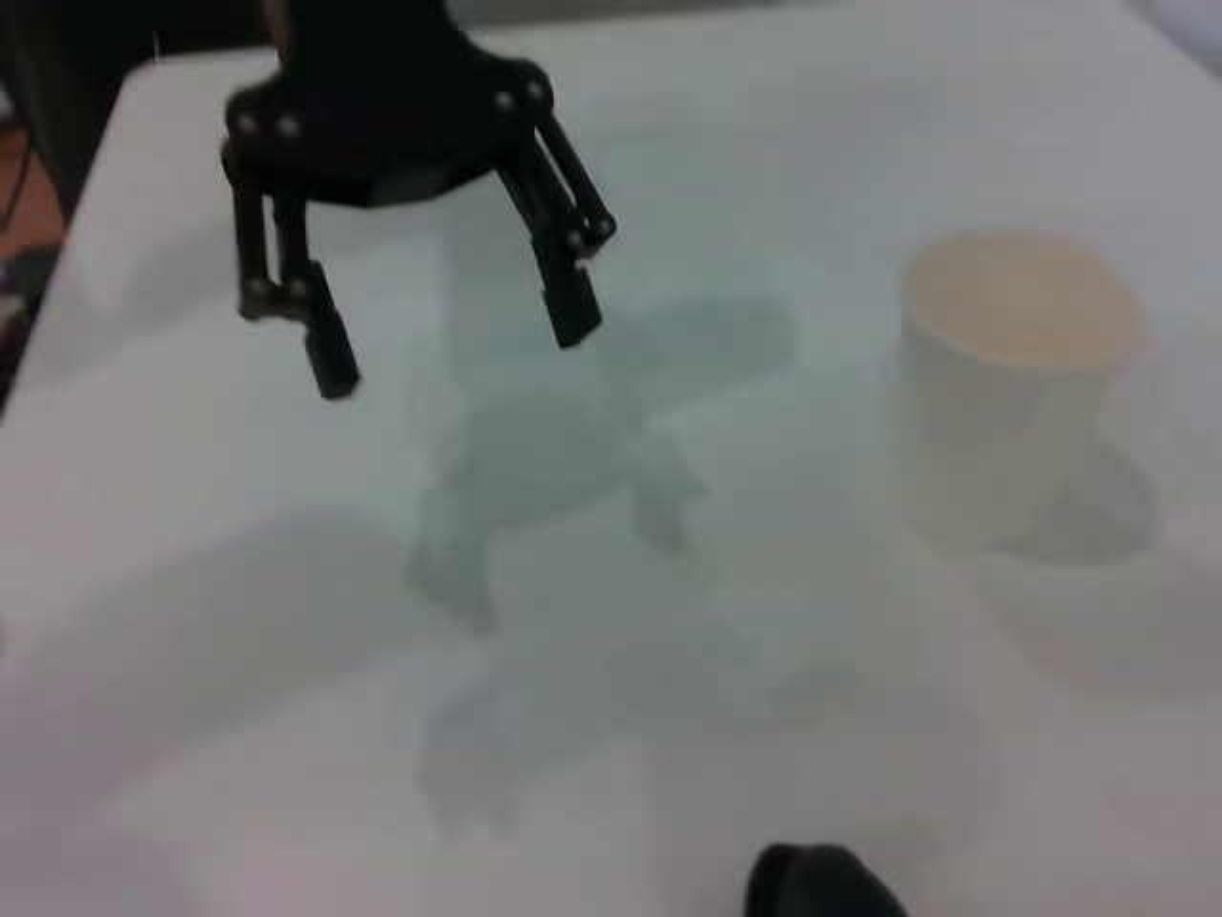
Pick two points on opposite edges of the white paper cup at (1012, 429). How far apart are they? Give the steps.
Real size ~ 10.6 cm
Opposite edges: (1004, 541), (1028, 231)
Size in pixels = sqrt((1028 - 1004)**2 + (541 - 231)**2) = 311 px
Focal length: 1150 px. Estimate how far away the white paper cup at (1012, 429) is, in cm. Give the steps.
Depth = focal length * real size / size in pixels = 1150 * 10.6 / 311 = 39.2 cm
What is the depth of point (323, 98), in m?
0.267
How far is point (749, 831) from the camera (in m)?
0.324
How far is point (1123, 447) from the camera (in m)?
0.440
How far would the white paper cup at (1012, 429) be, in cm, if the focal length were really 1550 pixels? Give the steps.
Depth = focal length * real size / size in pixels = 1550 * 10.6 / 311 = 52.8 cm
